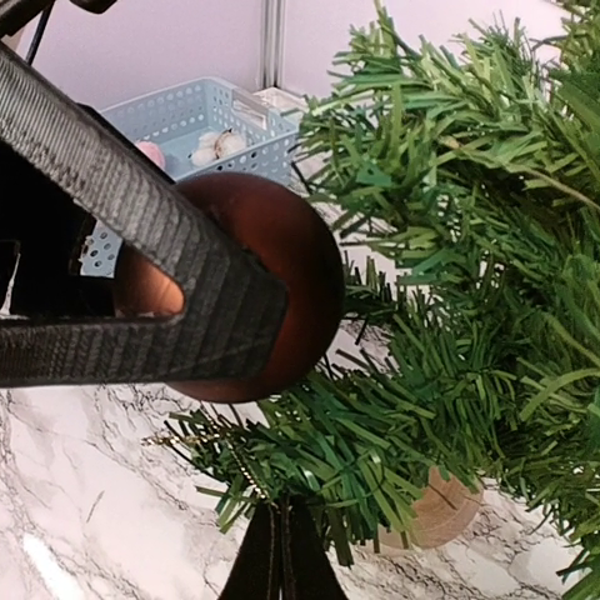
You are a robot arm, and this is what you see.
To point right at the glossy brown bauble at x=270, y=221, I need to shift 0.002 meters left and 0.067 meters up.
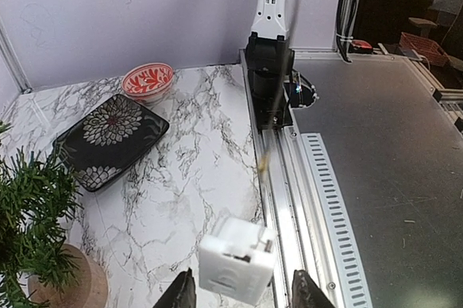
To point right at the small white box at x=238, y=254, I need to shift 0.002 meters left and 0.023 meters up.
